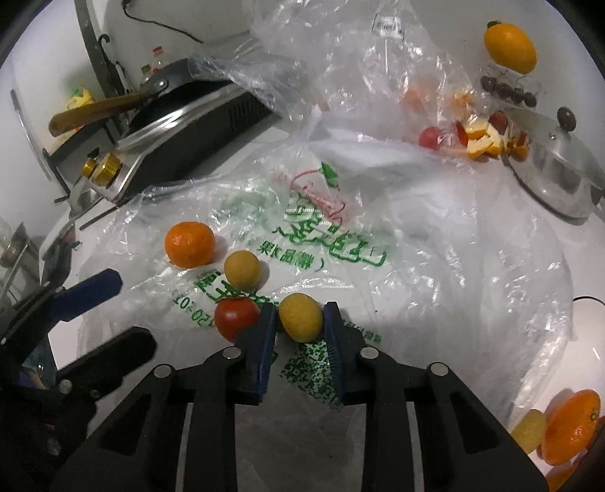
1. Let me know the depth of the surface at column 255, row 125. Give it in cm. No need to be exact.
37 cm
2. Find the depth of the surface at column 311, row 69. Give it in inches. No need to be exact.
8 in
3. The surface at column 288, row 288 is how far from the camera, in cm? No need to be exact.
15 cm
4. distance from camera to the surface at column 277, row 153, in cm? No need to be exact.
18 cm
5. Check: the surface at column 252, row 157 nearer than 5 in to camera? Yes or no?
No
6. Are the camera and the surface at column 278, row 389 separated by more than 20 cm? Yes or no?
No
